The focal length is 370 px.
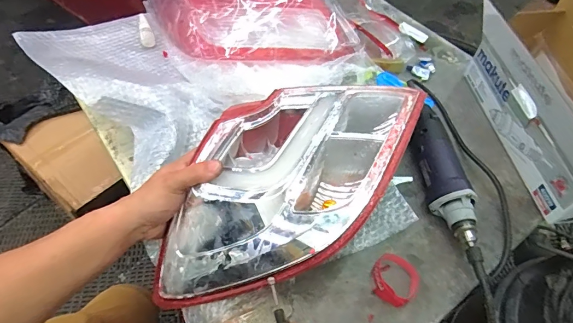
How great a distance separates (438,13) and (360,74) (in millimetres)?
1637

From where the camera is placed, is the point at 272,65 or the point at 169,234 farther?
the point at 272,65

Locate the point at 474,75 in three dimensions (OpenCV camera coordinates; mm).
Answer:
(342, -157, 680)

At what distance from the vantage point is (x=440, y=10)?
2029mm

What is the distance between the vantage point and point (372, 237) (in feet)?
1.628

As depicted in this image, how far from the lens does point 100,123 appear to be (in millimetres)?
608

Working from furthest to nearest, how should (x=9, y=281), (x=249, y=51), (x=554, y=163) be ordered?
1. (x=249, y=51)
2. (x=554, y=163)
3. (x=9, y=281)

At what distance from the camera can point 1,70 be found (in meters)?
1.539

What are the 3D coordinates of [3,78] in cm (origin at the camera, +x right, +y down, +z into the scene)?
(-115.9, -34.1, 152.6)

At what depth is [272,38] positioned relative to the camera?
26.45 inches

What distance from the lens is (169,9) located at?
72.0 cm

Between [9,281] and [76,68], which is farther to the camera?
[76,68]

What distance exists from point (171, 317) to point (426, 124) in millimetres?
840

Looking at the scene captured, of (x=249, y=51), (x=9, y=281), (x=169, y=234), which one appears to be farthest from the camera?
(x=249, y=51)

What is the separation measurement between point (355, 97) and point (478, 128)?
26.0cm

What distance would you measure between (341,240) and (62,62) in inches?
20.83

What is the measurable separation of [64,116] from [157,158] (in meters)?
0.749

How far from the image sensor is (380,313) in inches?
17.64

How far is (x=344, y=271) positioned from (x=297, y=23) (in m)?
0.452

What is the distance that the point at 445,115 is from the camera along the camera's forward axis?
64.7 cm

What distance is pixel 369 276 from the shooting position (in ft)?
1.554

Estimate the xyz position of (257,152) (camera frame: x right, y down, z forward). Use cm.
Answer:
(-3.9, -1.2, 50.9)

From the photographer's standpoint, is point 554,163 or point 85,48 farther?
point 85,48
